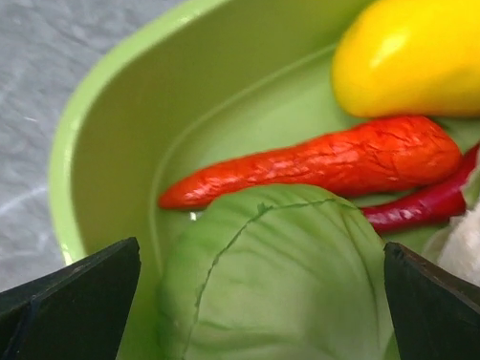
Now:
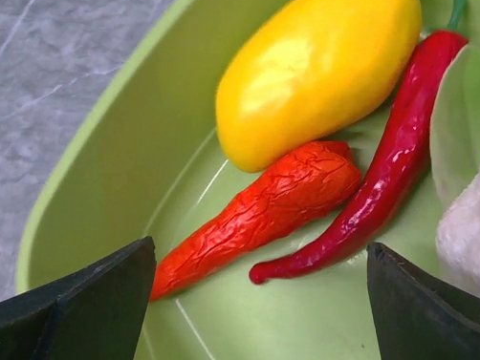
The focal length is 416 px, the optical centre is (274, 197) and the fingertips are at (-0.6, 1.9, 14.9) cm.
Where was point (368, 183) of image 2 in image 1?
[457, 176]
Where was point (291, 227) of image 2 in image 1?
[369, 188]
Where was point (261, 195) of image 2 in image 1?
[360, 145]
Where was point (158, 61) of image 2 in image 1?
out of view
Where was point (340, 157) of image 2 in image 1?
[454, 142]
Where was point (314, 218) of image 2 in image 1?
[395, 188]
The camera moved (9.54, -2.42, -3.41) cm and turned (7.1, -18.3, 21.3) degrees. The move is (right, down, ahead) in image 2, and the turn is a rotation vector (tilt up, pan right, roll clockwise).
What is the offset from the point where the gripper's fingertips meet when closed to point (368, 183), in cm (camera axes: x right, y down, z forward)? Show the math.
Same point in image 1: (457, 176)
Lens distortion: small
Without the rotation = (457, 176) rotated by (-7.1, 18.3, -21.3) degrees = (626, 121)
Parallax in x = 626 - 368 = 258 px
Pixels from centre = 626 - 274 = 352 px
Depth = (focal length * move right - pixels from centre * move ahead) / parallax = (416 * 9.54 - 352 * (-3.41)) / 258 = (3968.64 - (-1200.32)) / 258 = 5168.96 / 258 = 20.0 cm
Right of the camera = (x - centre x) * depth / focal length = (368 - 274) * 20.0 / 416 = 4.5 cm
Down from the camera = (y - centre y) * depth / focal length = (183 - 197) * 20.0 / 416 = -0.7 cm
From the fingertips = (right, down, depth) - fingertips = (4.5, -0.7, 20.0) - (-0.6, 1.9, 14.9) = (5.1, -2.6, 5.1) cm
If I closed now, would that point be between the fingertips? no
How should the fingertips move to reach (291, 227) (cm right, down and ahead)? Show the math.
Same point in image 1: (369, 188)
Lens distortion: small
Without the rotation = (369, 188) rotated by (-7.1, 18.3, -21.3) degrees = (521, 176)
Parallax in x = 521 - 291 = 230 px
Pixels from centre = 521 - 274 = 247 px
Depth = (focal length * move right - pixels from centre * move ahead) / parallax = (416 * 9.54 - 247 * (-3.41)) / 230 = (3968.64 - (-842.27)) / 230 = 4810.91 / 230 = 20.9 cm
Right of the camera = (x - centre x) * depth / focal length = (291 - 274) * 20.9 / 416 = 0.9 cm
Down from the camera = (y - centre y) * depth / focal length = (227 - 197) * 20.9 / 416 = 1.5 cm
From the fingertips = (right, down, depth) - fingertips = (0.9, 1.5, 20.9) - (-0.6, 1.9, 14.9) = (1.5, -0.4, 6.0) cm
If I closed now, would that point be between the fingertips? no
